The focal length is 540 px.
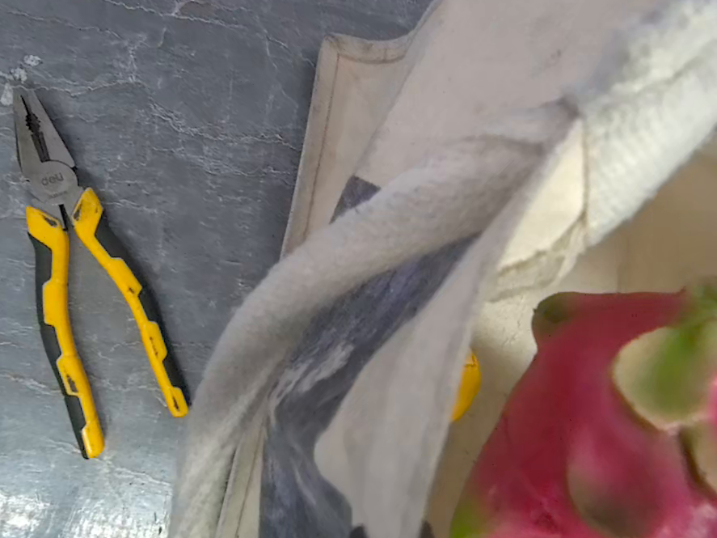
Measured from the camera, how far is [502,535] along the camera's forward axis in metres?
0.138

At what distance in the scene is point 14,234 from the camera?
28.5 centimetres

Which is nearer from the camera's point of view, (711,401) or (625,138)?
(625,138)

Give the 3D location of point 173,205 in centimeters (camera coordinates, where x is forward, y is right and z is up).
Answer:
(31.3, -10.5, 3.4)

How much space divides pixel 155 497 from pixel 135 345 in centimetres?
8.1

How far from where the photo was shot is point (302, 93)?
33.9 centimetres

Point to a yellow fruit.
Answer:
(466, 383)

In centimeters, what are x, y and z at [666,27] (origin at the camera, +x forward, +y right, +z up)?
(6.9, 4.1, 3.0)

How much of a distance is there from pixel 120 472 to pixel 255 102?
0.211 metres

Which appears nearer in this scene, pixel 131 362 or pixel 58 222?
pixel 58 222

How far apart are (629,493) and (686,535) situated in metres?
0.012

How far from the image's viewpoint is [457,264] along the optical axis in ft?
0.279

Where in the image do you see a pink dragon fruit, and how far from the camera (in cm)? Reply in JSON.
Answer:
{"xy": [660, 468], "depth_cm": 11.5}

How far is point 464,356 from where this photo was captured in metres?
0.076

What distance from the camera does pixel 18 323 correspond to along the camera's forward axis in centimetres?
28.7

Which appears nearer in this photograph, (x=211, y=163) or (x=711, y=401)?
(x=711, y=401)

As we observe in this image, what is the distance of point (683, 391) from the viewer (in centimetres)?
11.7

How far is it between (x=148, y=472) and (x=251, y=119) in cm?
19.8

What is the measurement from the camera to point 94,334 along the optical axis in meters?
0.299
